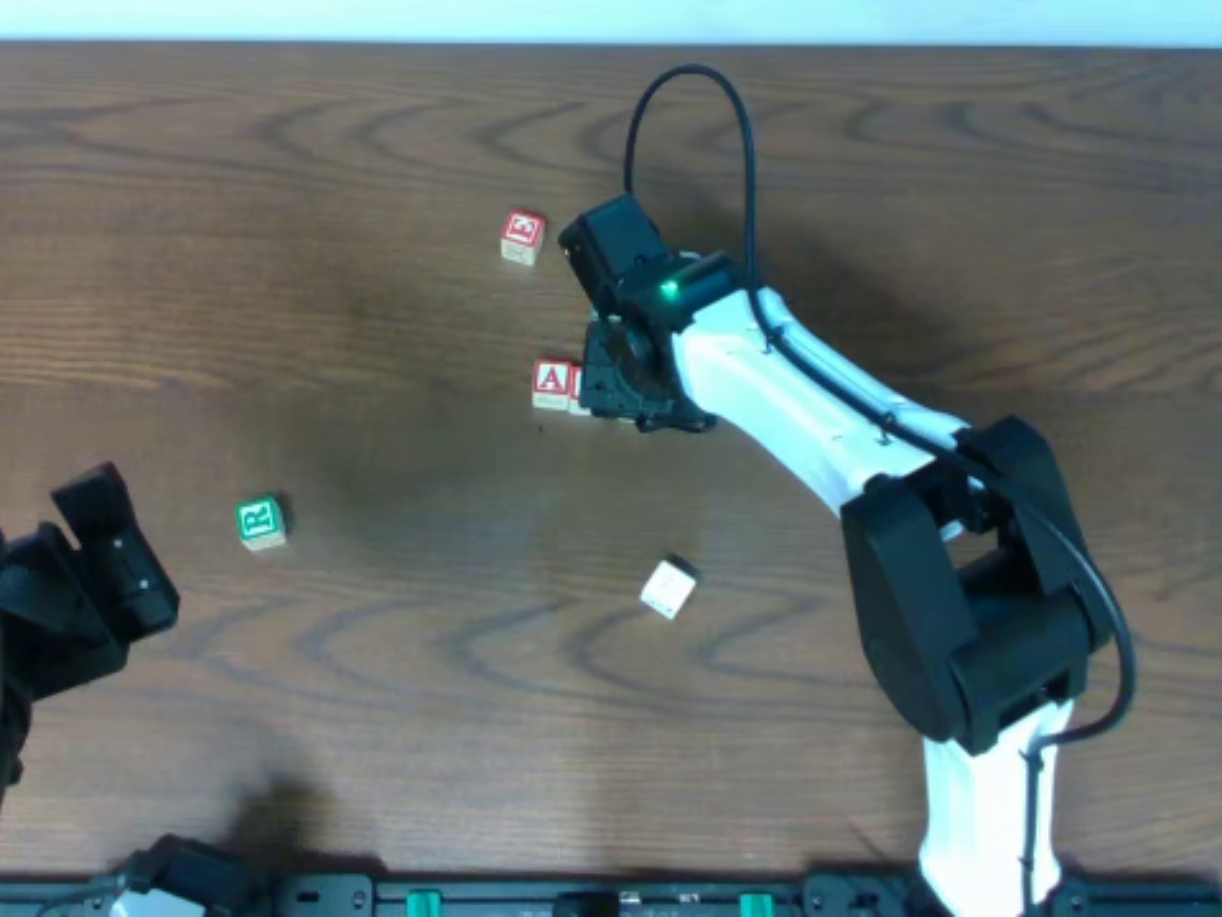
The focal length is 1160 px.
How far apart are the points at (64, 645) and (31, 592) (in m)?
0.026
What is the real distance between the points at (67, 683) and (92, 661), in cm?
1.4
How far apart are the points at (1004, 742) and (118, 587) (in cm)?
39.9
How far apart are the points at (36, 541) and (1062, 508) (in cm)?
41.4
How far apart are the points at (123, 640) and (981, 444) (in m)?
0.364
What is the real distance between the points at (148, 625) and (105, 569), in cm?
3.1
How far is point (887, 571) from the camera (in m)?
0.486
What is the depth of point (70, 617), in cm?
42.8
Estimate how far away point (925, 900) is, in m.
0.707
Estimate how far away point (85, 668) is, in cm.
44.0
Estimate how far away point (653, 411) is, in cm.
83.3
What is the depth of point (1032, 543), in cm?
50.2
